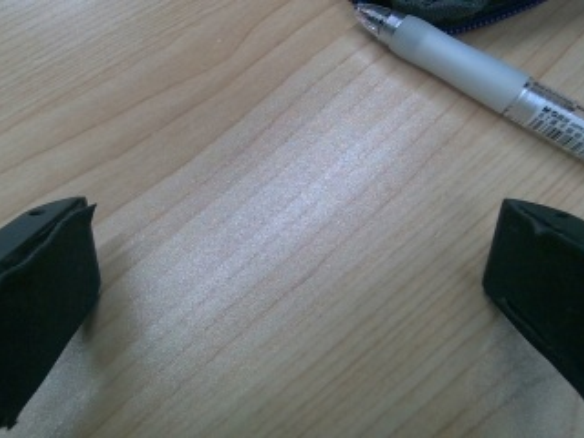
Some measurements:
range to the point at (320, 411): 8.8 cm
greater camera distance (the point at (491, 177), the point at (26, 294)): the point at (491, 177)
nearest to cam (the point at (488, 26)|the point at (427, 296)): the point at (427, 296)
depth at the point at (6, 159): 10.5 cm
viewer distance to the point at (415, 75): 12.5 cm
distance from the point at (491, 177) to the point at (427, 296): 4.0 cm
